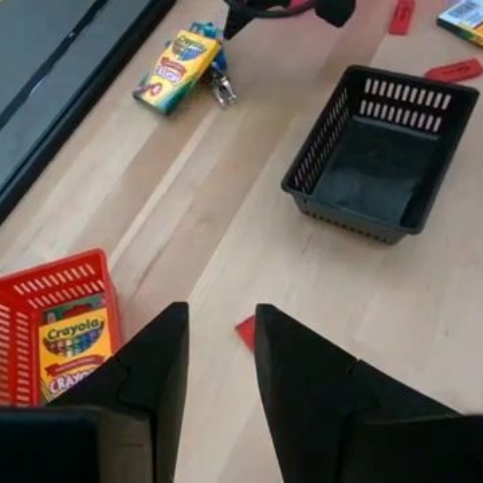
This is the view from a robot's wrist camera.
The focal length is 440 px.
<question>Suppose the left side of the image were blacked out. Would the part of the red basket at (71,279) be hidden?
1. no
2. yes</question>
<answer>2</answer>
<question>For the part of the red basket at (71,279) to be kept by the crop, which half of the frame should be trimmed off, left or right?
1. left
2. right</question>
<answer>2</answer>
